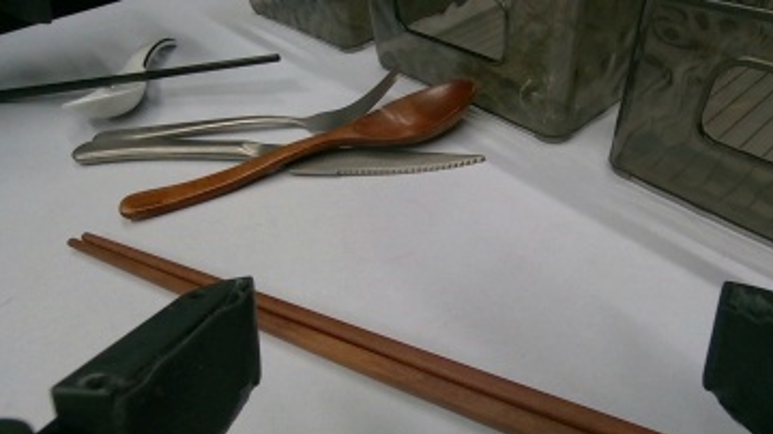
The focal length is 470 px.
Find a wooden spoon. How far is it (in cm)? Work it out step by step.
Location: (415, 117)
Edge pixels: (123, 215), (472, 98)
Size in pixels = √((472 − 123)² + (215 − 98)²) = 368 px
True size ≈ 17.8 cm
Distance = focal length × true size / size in pixels = 470 × 17.8 / 368 = 22.7 cm
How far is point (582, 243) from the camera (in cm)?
18.3
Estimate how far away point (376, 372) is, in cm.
15.0
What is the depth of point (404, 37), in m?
0.27
